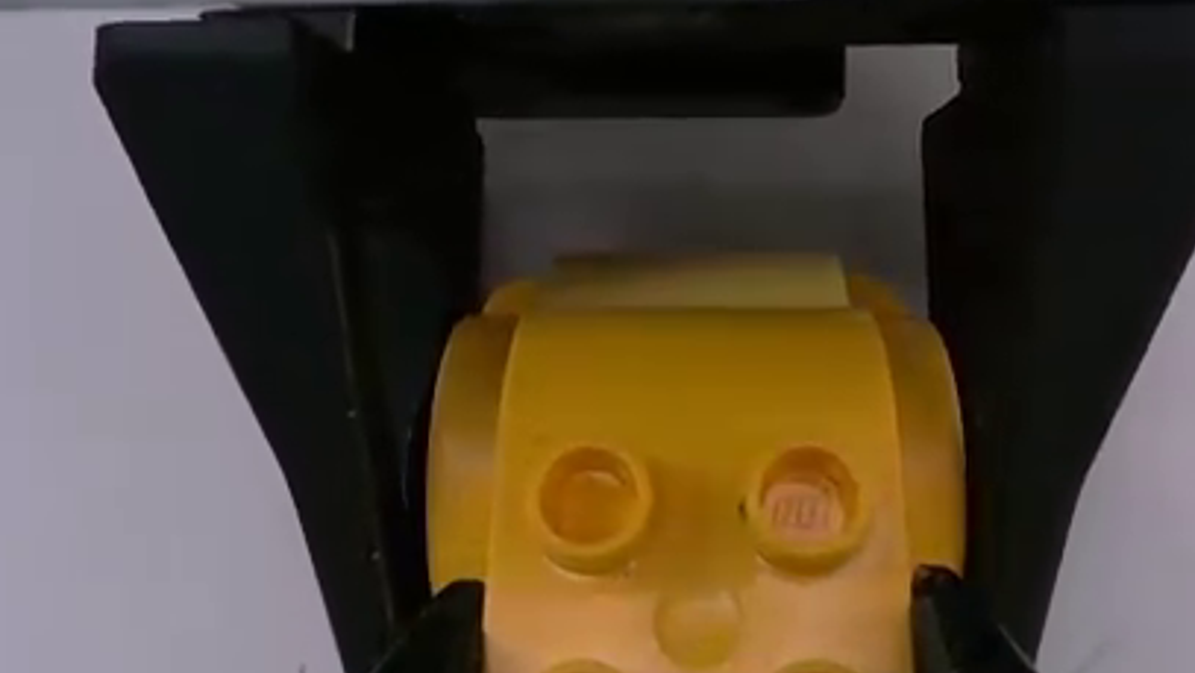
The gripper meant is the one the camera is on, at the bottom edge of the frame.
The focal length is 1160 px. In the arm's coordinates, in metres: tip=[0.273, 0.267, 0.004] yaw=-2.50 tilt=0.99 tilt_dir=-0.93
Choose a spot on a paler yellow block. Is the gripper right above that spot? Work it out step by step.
Paler yellow block: pixel (697, 456)
Spot straight below the gripper: (698, 642)
Gap right in the image ≈ 0.000 m
Gap up in the image ≈ 0.013 m
Image right, in the arm's axes = (cos(yaw), sin(yaw)) = (cos(-2.50), sin(-2.50)) = (-0.801, -0.598)
Image up, in the arm's axes = (-sin(yaw), cos(yaw)) = (0.598, -0.801)
Move = gap right × image right + gap up × image up = 0.000 × (-0.801, -0.598) + 0.013 × (0.598, -0.801) = (0.008, -0.010) m
Target = tip + move = (0.273, 0.267) + (0.008, -0.010) = (0.281, 0.257) m
Distance to move = √(0.008² + (-0.010)²) = 0.013 m
Lined up (within 0.02 m)? 0.013 < 0.02, so yes
